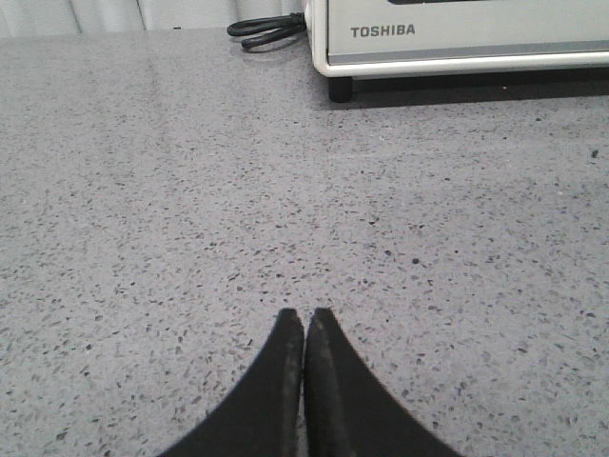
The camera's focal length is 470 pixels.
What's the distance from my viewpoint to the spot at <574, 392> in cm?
14.6
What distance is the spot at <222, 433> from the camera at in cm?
6.4
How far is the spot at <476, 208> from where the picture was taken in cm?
22.6
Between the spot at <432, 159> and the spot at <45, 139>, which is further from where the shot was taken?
spot at <45, 139>
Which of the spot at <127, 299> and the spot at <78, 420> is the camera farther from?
spot at <127, 299>
